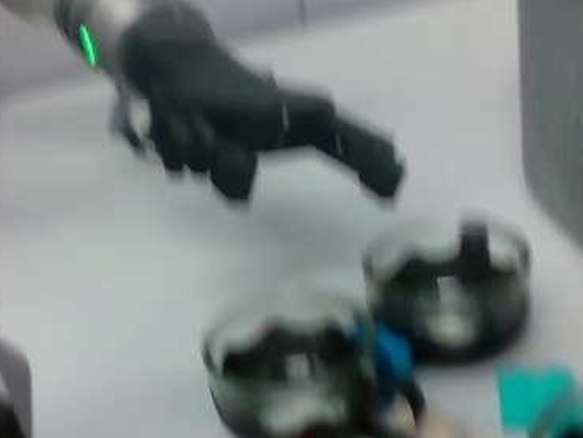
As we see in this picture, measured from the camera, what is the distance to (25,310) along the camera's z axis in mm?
549

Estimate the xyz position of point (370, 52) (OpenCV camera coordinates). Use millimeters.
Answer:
(65, -140, 822)

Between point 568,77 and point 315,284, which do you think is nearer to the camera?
point 568,77

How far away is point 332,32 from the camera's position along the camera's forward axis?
2.887 ft

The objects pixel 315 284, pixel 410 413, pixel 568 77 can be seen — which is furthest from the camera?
pixel 315 284

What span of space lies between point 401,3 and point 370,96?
25.3 cm

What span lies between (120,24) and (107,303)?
157mm

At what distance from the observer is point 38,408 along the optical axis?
46.7 cm

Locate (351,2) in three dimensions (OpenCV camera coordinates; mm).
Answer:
(57, -211, 954)

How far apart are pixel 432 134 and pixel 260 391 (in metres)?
0.331

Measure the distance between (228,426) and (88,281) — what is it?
0.624ft

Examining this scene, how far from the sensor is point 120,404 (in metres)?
0.461

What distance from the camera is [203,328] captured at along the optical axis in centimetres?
50.7

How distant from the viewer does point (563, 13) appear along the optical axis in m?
0.453

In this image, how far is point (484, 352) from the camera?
0.436 metres

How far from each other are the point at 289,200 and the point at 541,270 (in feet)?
0.571

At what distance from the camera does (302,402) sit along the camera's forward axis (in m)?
0.383

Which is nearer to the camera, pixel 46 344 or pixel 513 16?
pixel 46 344

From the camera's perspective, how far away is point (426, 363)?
443 mm

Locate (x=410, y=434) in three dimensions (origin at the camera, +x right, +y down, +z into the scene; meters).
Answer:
(0.051, 0.093, 0.411)

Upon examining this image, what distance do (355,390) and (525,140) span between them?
209 millimetres

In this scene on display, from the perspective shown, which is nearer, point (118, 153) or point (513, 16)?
point (118, 153)

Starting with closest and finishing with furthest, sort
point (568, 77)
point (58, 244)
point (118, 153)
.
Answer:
point (568, 77) → point (58, 244) → point (118, 153)
